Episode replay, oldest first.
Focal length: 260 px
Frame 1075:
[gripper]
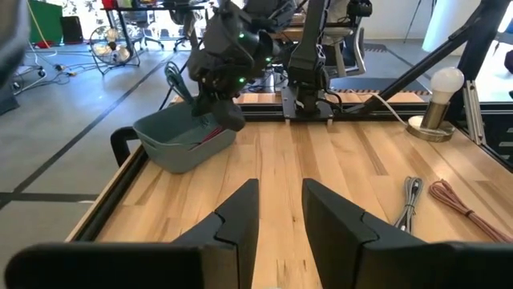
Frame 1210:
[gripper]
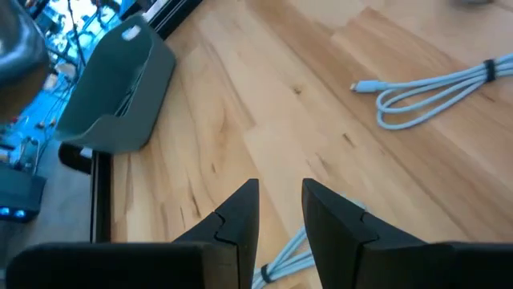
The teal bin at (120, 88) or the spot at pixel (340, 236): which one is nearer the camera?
The teal bin at (120, 88) and the spot at pixel (340, 236) differ in depth, and the closer of them is the spot at pixel (340, 236).
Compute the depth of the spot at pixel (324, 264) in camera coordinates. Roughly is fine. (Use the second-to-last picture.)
The spot at pixel (324, 264) has a depth from the camera of 8 centimeters.
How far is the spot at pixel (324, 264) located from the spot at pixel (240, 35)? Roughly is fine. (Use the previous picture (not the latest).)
Straight-line distance, the spot at pixel (324, 264) to the spot at pixel (240, 35): 36 centimeters.
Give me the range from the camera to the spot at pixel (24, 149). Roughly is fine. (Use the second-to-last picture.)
Along the camera's viewing axis, the spot at pixel (24, 149) is 214 centimeters out.
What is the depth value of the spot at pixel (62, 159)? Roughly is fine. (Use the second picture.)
The z-distance from the camera to the spot at pixel (62, 159) is 45 centimeters.
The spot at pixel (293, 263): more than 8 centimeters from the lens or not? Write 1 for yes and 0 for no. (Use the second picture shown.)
1
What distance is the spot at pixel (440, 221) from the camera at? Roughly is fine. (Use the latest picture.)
The camera sees the spot at pixel (440, 221) at a depth of 16 centimeters.
